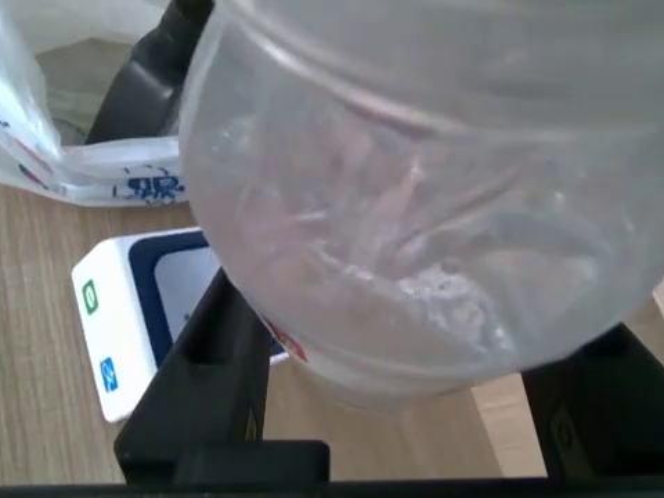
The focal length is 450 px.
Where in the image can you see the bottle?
[441,194]

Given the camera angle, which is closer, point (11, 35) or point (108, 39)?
point (11, 35)

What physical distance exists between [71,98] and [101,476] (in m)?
0.259

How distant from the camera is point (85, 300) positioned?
0.269 meters

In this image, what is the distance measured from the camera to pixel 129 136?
0.294 m

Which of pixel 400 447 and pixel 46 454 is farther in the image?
pixel 400 447

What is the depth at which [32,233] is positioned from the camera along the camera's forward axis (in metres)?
0.282

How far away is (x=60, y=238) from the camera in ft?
0.957

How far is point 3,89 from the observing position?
22.6cm

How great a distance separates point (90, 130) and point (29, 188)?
0.278ft

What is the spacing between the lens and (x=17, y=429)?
0.239 metres

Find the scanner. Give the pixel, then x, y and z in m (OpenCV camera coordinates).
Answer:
(144, 325), at (-0.102, 0.042, 0.246)

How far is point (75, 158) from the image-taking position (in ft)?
0.796

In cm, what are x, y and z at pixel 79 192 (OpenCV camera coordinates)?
(-15.2, -3.4, 27.3)

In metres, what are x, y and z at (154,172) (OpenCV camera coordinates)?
(-0.111, -0.048, 0.282)

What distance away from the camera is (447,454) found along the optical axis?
44.9cm

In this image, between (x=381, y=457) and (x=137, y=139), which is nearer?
(x=137, y=139)

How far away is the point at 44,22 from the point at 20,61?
0.364 feet

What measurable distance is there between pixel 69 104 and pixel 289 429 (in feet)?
0.962
